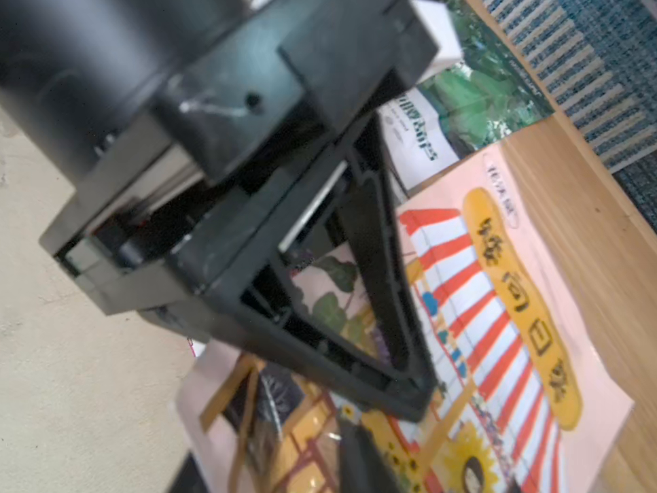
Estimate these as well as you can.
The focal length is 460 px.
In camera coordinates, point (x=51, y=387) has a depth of 31.0 centimetres.
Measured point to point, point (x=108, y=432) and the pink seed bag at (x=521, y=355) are 27.8 centimetres apart.
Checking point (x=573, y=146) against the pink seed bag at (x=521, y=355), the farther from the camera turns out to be point (x=573, y=146).
